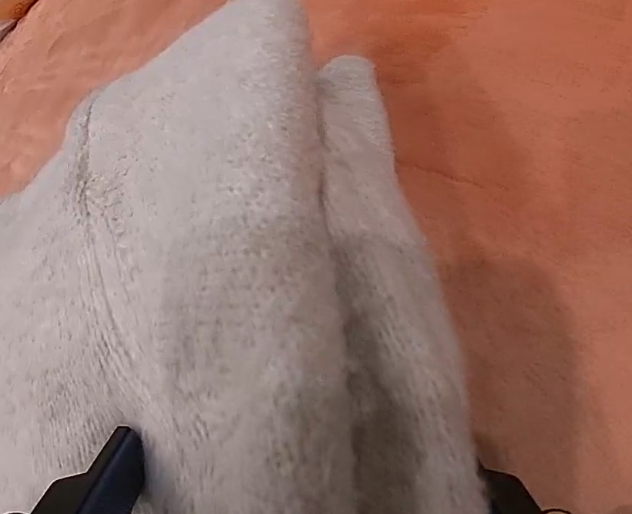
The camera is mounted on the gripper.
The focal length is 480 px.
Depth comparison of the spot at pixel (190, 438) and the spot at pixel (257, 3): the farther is the spot at pixel (257, 3).
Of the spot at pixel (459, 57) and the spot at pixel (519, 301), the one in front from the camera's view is the spot at pixel (519, 301).
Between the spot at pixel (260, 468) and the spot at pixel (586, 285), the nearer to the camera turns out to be the spot at pixel (260, 468).
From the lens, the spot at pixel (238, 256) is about 103 millimeters away.
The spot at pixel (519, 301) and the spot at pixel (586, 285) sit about 19 millimeters from each other.
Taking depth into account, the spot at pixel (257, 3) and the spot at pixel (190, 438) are 134 millimeters apart.
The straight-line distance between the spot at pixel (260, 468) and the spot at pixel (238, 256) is 46 millimeters.
